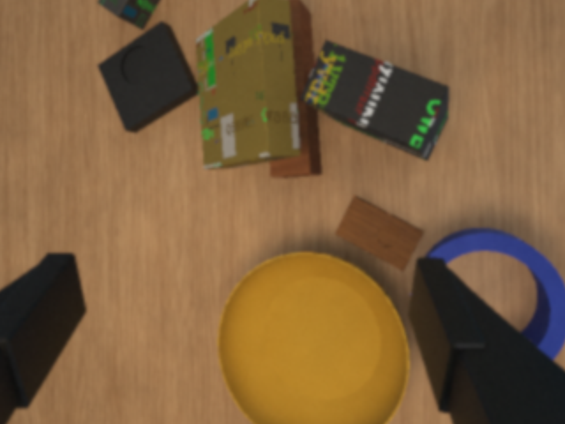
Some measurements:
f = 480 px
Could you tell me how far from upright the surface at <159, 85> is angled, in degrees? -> 89 degrees
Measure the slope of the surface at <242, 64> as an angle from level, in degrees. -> 37 degrees
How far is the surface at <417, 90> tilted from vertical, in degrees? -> 90 degrees
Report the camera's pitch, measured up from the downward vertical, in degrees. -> 19 degrees
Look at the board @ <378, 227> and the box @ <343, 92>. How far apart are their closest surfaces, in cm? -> 4.8 centimetres
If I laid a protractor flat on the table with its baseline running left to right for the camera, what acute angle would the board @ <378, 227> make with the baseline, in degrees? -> 27 degrees
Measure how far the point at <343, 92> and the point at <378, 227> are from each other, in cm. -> 14.0 centimetres
